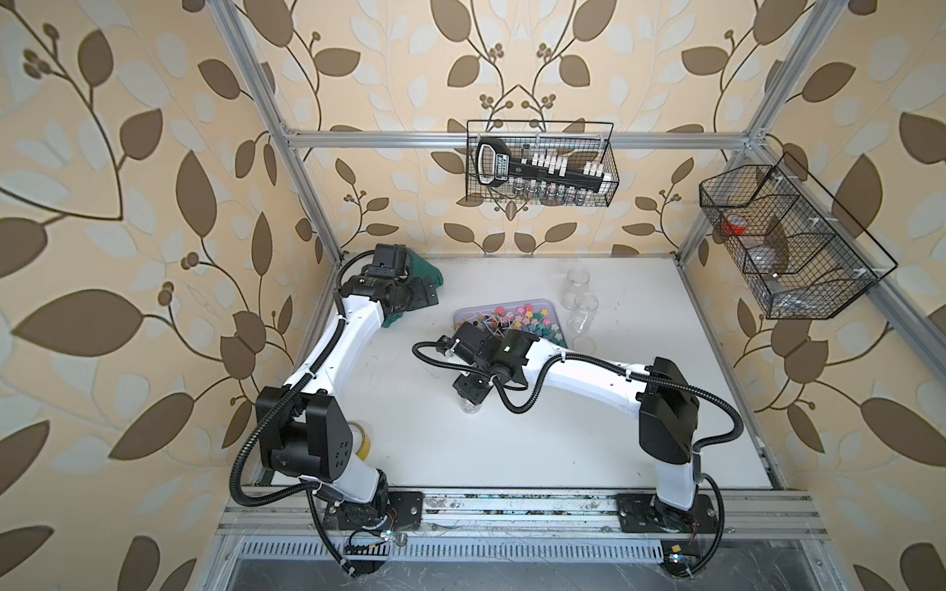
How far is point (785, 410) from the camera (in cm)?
84.0
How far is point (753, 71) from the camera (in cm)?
82.3
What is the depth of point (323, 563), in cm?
70.2
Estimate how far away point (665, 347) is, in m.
1.00
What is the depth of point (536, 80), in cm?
84.0
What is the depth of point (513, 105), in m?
0.88
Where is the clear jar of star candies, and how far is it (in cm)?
(578, 279), 102.2 cm
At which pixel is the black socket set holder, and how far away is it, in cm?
(553, 177), 84.1 cm
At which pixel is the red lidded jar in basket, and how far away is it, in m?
(737, 226), 0.827 m
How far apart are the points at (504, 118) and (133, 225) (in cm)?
76.1
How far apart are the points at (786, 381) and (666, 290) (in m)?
0.40
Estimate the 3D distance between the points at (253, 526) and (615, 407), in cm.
76.5
